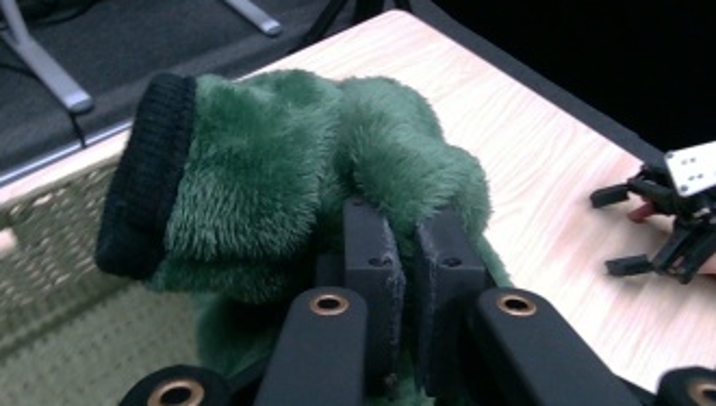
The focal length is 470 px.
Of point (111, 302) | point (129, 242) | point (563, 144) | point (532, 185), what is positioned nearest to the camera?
point (129, 242)

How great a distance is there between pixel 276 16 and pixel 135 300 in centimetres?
168.6

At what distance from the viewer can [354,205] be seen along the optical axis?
0.104 metres

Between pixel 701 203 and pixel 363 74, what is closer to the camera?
pixel 701 203

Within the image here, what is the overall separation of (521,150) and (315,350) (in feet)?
1.941

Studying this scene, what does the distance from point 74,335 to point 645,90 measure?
1513 millimetres

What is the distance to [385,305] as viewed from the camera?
8.2cm

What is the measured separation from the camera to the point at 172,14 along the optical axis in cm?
174.9

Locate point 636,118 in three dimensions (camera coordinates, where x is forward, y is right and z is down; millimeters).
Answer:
(1432, 846, -257)

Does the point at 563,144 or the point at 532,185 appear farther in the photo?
the point at 563,144

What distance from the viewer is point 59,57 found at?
151.1 centimetres

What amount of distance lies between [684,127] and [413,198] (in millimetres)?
1555

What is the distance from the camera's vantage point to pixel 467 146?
593 millimetres

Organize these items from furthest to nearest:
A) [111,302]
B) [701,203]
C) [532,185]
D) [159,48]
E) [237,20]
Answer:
1. [237,20]
2. [159,48]
3. [532,185]
4. [701,203]
5. [111,302]

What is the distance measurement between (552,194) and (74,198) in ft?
1.629

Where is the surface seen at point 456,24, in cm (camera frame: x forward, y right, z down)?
(190.2, 39.8, -72.0)

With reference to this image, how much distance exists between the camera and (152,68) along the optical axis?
1.555 m

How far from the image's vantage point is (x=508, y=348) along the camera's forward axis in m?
0.063

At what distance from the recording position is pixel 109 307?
0.387m

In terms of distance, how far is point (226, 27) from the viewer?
1761mm

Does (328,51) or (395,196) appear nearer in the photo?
(395,196)

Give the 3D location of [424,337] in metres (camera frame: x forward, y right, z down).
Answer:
(0.085, 0.012, 0.024)
